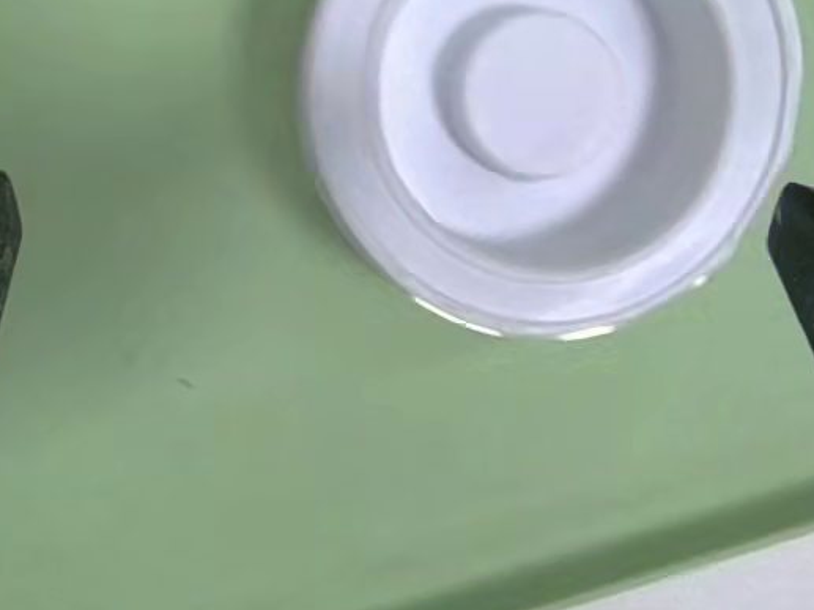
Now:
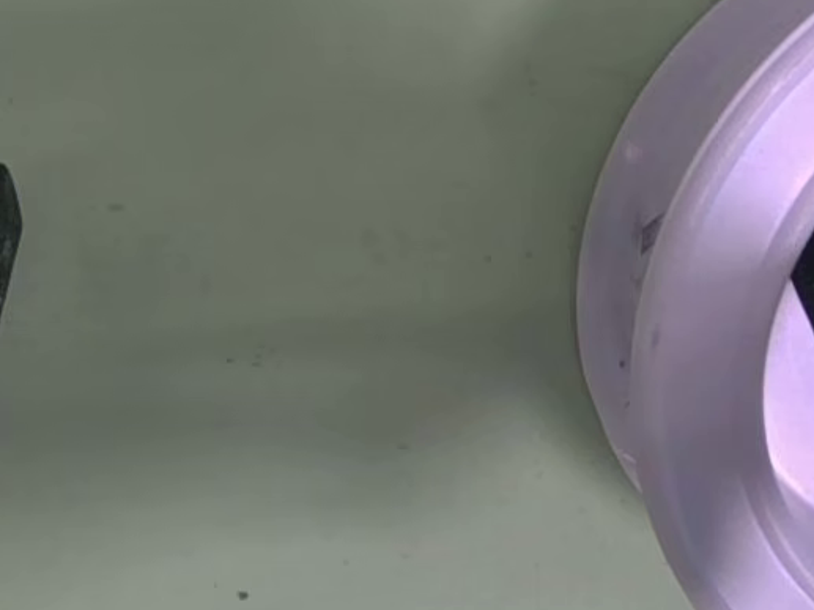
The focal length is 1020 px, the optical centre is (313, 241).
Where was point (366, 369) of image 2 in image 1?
[176, 220]
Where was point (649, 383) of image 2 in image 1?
[310, 143]
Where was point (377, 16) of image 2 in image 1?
[151, 2]
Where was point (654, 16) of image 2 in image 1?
out of view
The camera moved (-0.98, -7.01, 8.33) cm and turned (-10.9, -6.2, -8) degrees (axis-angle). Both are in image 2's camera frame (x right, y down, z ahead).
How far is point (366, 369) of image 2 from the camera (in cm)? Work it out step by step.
In image 1: (176, 220)
Lens distortion: small
Corrected for the turn = (176, 220) rotated by (10.9, 6.2, 8) degrees = (303, 13)
Shift in y = 13 - 369 = -356 px
Pixels from centre = 13 - 241 = -228 px
Depth = (focal length · move down - pixels from centre · move ahead) / shift = (1020 · (-7.01) - (-228) · 8.33) / (-356) = (-7150.2 - (-1899.24)) / (-356) = -5250.96 / (-356) = 14.7 cm
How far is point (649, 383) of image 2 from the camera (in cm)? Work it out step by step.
In image 1: (310, 143)
Lens distortion: small
Corrected for the turn = (310, 143) rotated by (10.9, 6.2, 8) degrees = (451, -51)
Shift in y = -51 - 383 = -434 px
Pixels from centre = -51 - 241 = -292 px
Depth = (focal length · move down - pixels from centre · move ahead) / shift = (1020 · (-7.01) - (-292) · 8.33) / (-434) = (-7150.2 - (-2432.36)) / (-434) = -4717.84 / (-434) = 10.9 cm
